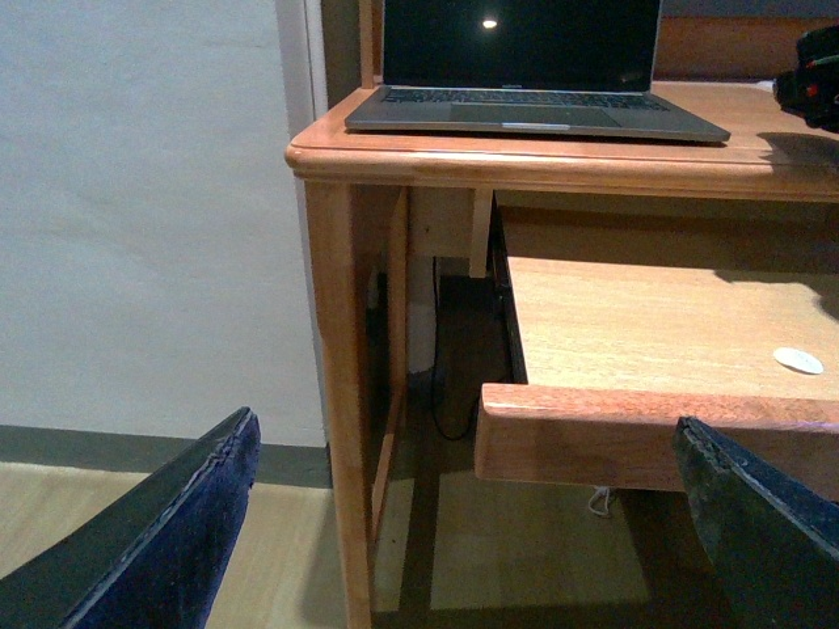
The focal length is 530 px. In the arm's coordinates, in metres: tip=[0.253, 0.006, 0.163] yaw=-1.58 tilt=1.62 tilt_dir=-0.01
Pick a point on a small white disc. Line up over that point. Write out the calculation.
Small white disc: pixel (796, 359)
Going straight down, the gripper lands: below the picture
Offset right in the picture: about 0.208 m
Offset up in the picture: about 0.171 m
Picture right, in the arm's axes = (cos(yaw), sin(yaw)) = (cos(-1.58), sin(-1.58)) = (-0.009, -1.000)
Picture up, in the arm's axes = (-sin(yaw), cos(yaw)) = (1.000, -0.009)
Move = offset right * picture right + offset up * picture up = 0.208 * (-0.009, -1.000) + 0.171 * (1.000, -0.009) = (0.169, -0.210) m
Goal = tip + move = (0.253, 0.006) + (0.169, -0.210) = (0.422, -0.204) m
Distance to move = sqrt(0.169^2 + (-0.210)^2) = 0.270 m
Lined up to begin with (within 0.02 m)? 0.270 >= 0.02, so no
